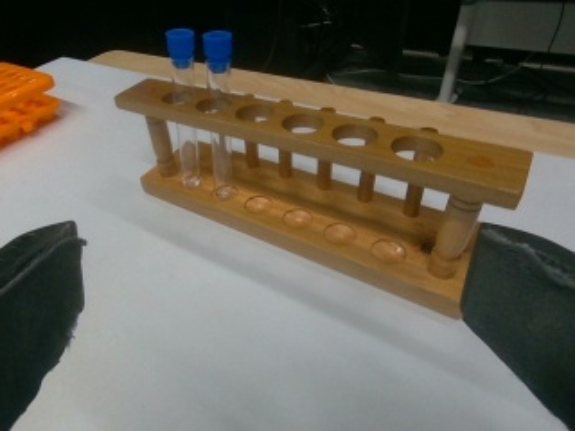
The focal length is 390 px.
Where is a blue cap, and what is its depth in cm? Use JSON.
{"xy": [216, 40], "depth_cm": 21.3}
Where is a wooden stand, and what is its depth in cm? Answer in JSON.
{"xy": [392, 241], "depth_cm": 23.4}
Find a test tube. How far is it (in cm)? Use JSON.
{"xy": [180, 36], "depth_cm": 22.6}
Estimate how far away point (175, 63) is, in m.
0.238
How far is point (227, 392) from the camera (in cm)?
19.2
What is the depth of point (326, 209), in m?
0.263
